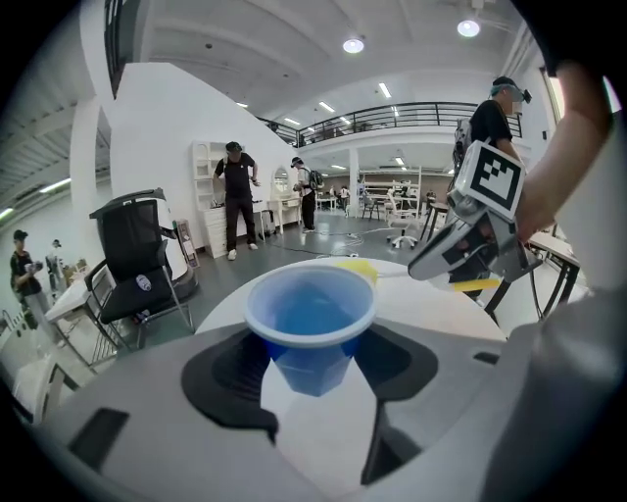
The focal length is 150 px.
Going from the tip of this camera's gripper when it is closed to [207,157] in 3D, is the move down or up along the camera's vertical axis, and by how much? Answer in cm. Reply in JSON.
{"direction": "up", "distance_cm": 154.8}

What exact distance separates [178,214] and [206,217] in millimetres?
614

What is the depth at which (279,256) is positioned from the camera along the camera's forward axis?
2.11m

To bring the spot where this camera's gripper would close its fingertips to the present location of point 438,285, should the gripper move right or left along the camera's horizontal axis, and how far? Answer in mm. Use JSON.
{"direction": "right", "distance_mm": 271}

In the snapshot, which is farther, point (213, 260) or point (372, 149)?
point (372, 149)

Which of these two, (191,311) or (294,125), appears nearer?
(191,311)

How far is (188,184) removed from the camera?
185.8 cm

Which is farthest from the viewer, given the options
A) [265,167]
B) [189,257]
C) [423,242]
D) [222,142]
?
[265,167]

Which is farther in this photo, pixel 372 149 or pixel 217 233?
pixel 372 149

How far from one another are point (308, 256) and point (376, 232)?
1.77 meters

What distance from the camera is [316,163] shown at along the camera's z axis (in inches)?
212.69

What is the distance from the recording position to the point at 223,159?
5.799ft

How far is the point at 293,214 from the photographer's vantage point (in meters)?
3.76

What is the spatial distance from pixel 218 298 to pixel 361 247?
6.699 ft

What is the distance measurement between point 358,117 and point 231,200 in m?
4.62

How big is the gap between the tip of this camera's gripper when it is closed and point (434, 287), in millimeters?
296

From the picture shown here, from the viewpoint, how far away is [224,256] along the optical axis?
212.4 centimetres

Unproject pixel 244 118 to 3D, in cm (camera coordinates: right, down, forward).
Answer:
(-134.6, -264.0, 222.0)

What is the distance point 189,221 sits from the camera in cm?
202.0

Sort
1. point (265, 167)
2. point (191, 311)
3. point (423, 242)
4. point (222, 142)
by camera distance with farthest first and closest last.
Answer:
point (265, 167) > point (423, 242) > point (222, 142) > point (191, 311)

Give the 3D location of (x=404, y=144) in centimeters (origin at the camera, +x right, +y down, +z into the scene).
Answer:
(262.6, -298.2, 325.6)

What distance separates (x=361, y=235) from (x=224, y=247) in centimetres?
248.1

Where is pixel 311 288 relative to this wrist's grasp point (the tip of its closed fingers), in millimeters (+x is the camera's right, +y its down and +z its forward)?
(-8, -26, -8)

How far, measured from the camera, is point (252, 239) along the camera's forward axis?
242.6cm

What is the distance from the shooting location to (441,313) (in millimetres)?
194

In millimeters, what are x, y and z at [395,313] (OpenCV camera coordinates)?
(138, 105, 213)

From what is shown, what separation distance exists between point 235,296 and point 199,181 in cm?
261.3
